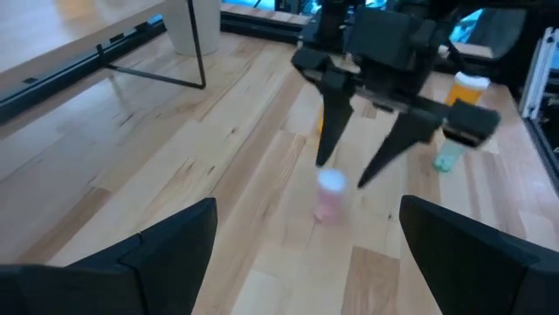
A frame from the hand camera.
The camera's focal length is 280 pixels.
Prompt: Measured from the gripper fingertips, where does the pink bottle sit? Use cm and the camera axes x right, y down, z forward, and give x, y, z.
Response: (3.8, 0.2, 15.7)

